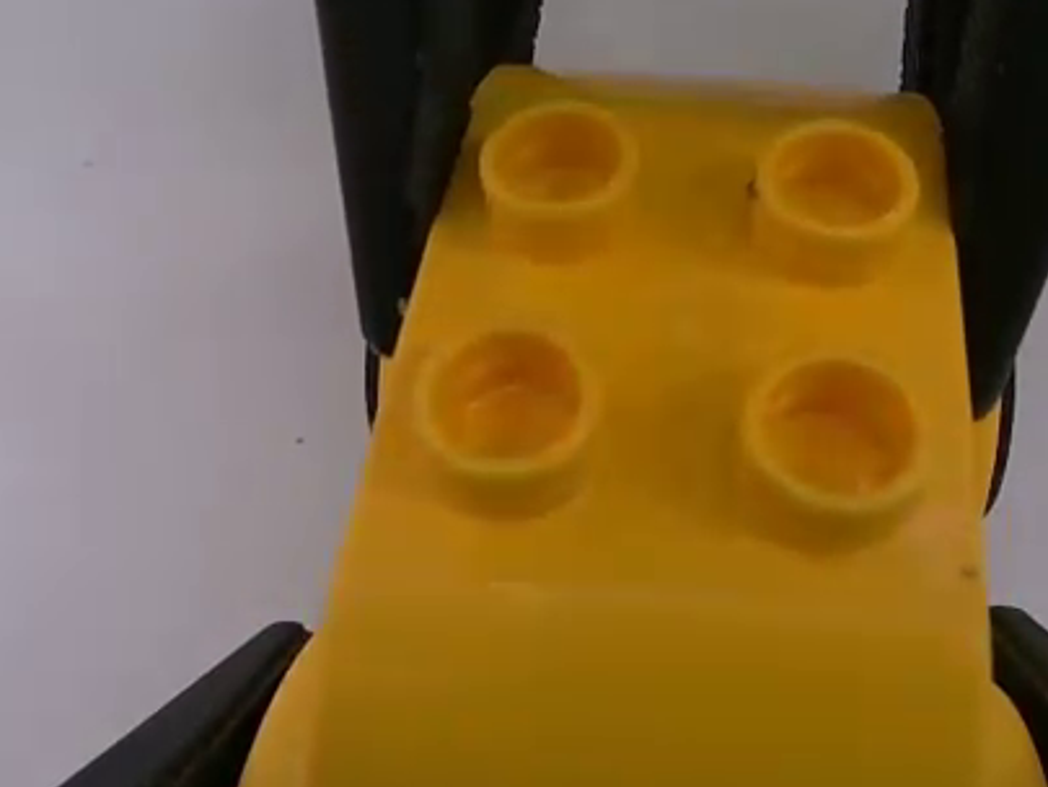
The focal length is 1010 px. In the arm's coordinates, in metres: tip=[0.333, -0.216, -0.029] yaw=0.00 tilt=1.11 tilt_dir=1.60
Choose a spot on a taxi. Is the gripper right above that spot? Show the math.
Taxi: at (694, 516)
Spot straight below the gripper: (640, 674)
Error right in the image ≈ 0.006 m
Error up in the image ≈ -0.007 m (measured parallel to the ground, though from here the point appears above the landing spot)
Image right, in the arm's axes = (cos(yaw), sin(yaw)) = (cos(0.00), sin(0.00)) = (1.000, 0.000)
Image up, in the arm's axes = (-sin(yaw), cos(yaw)) = (0.000, 1.000)
Move = error right × image right + error up × image up = 0.006 × (1.000, 0.000) + (-0.007) × (0.000, 1.000) = (0.006, -0.007) m
Goal = tip + move = (0.333, -0.216) + (0.006, -0.007) = (0.339, -0.223) m
Distance to move = √(0.006² + (-0.007)²) = 0.009 m
Lined up (within 0.02 m)? 0.009 < 0.02, so yes
